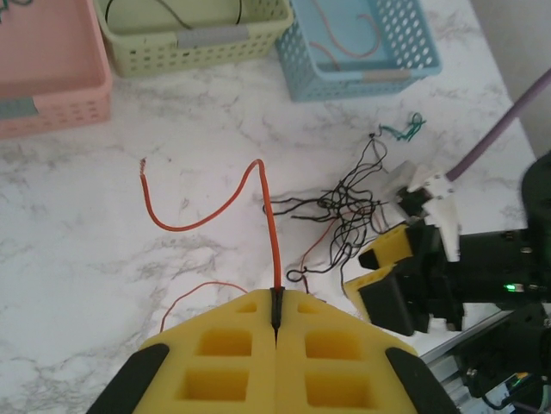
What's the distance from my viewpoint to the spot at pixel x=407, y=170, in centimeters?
Roughly 26.7 centimeters.
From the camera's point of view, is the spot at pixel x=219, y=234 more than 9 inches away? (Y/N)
Y.
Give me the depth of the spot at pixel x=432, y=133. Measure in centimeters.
Its depth is about 54.3 centimeters.
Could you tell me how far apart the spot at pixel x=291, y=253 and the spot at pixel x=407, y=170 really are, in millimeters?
roughly 191 millimeters
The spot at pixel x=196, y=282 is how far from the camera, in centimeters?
Somewhere near 36.9 centimeters.
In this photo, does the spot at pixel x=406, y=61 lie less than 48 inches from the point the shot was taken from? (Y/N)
Y.
